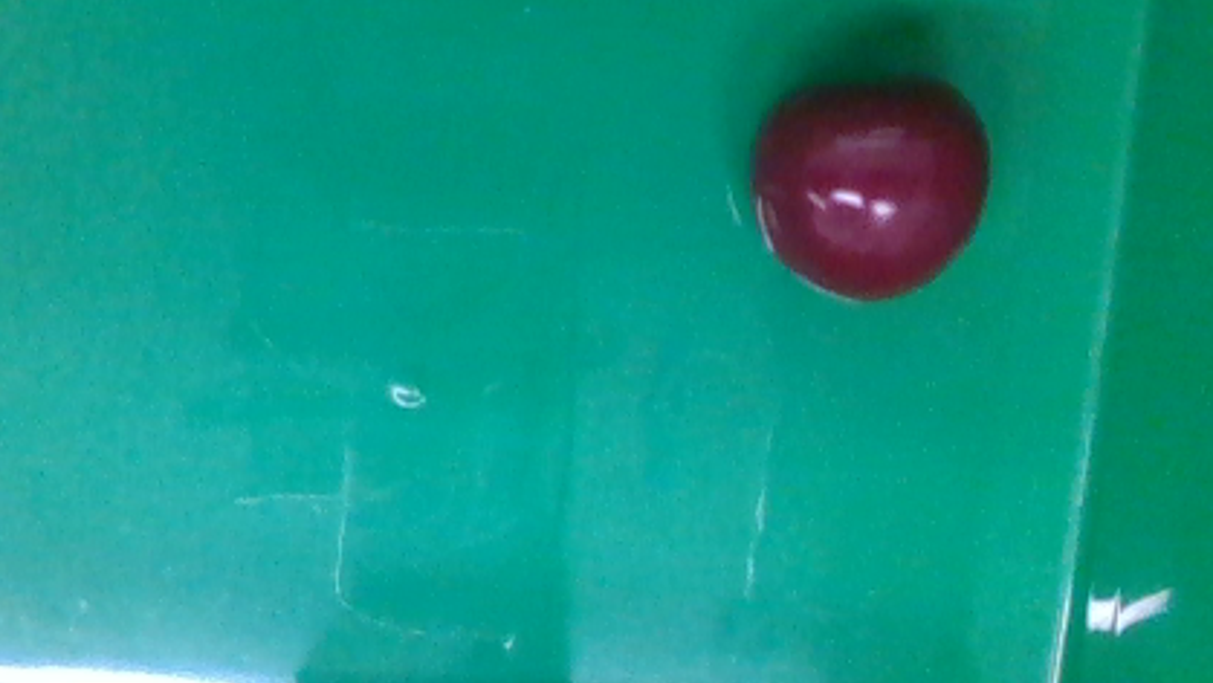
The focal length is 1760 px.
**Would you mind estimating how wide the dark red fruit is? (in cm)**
4.9 centimetres

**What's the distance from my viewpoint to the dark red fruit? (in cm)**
38.4 centimetres

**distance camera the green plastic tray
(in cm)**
43.9 centimetres

